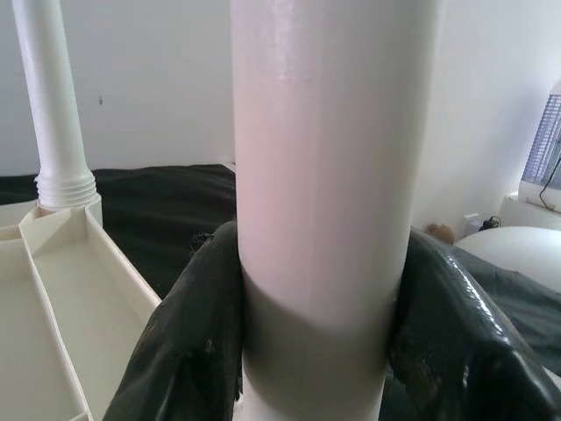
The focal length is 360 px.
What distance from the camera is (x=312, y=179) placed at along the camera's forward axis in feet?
0.19

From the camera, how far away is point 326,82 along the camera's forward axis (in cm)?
5.5

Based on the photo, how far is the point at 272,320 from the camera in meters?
0.07

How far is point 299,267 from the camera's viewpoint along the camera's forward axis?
6.2cm

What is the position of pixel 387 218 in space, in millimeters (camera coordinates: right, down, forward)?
(18, 2, 61)

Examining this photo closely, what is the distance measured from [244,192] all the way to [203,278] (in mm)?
17

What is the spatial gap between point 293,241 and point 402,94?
0.03 meters

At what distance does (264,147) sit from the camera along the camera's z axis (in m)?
0.06

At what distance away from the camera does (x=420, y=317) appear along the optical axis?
63 mm

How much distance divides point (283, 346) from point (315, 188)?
33 millimetres

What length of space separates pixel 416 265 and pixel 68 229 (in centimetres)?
30.5

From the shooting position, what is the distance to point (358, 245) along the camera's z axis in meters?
0.06

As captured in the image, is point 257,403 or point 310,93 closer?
point 310,93

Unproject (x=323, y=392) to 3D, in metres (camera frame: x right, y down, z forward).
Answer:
(0.009, 0.038, 0.072)

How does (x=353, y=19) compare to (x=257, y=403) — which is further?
(x=257, y=403)

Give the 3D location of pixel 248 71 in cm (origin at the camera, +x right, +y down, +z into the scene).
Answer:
(-0.6, -2.3, 6.1)

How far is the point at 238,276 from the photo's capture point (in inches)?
2.76

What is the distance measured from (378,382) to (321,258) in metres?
0.04

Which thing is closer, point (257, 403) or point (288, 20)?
point (288, 20)

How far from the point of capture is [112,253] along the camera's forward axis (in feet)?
0.83
